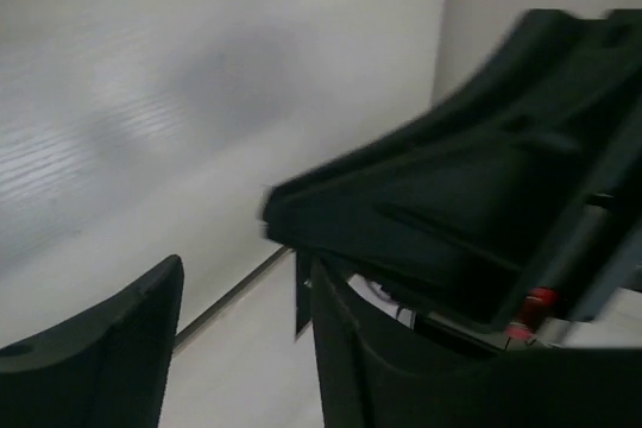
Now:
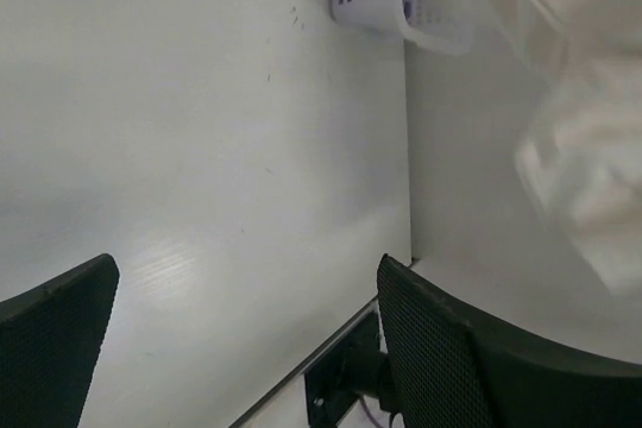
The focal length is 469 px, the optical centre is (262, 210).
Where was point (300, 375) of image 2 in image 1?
[290, 252]
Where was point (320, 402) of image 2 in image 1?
[310, 283]
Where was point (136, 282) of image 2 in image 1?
[43, 122]
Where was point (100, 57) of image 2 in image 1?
out of view
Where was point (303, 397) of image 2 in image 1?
[293, 277]
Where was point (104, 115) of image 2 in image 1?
out of view
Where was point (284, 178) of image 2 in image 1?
out of view
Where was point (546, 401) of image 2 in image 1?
on the gripper
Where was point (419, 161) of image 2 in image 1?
out of view
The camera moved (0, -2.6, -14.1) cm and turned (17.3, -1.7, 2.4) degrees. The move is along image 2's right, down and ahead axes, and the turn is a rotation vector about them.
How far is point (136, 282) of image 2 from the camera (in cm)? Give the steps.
In image 1: (43, 122)
Lens distortion: small
With the camera's turn undone = (43, 122) rotated by (-17.3, 1.7, -2.4) degrees = (61, 274)
Disparity in x = 61 - 136 = -75 px
Pixels from centre = 61 - 262 = -201 px
Depth = (focal length * move right - pixels from centre * move ahead) / disparity = (469 * 0 - (-201) * (-14.1)) / (-75) = (0 - 2834.1) / (-75) = -2834.1 / (-75) = 37.8 cm
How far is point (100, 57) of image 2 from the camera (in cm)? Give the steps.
In image 1: out of view, so can't triangulate
Estimated depth ~ 33.4 cm
